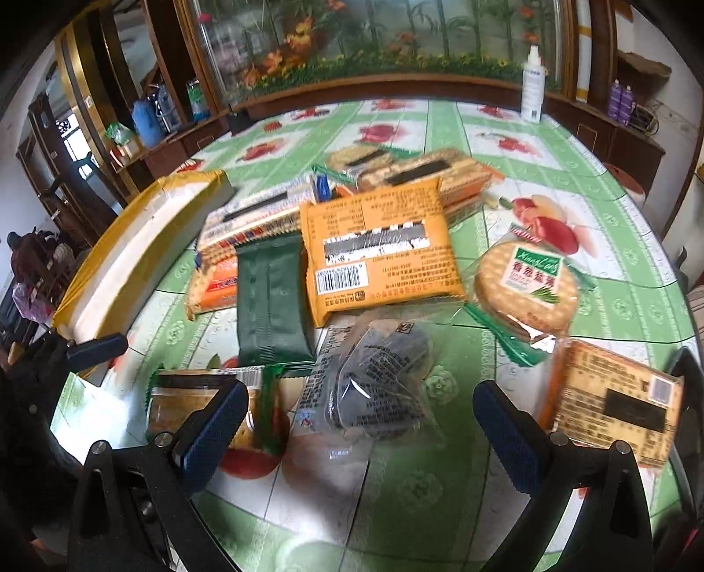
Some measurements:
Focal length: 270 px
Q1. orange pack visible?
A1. Yes.

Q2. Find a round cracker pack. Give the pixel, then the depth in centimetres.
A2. (528,282), 14cm

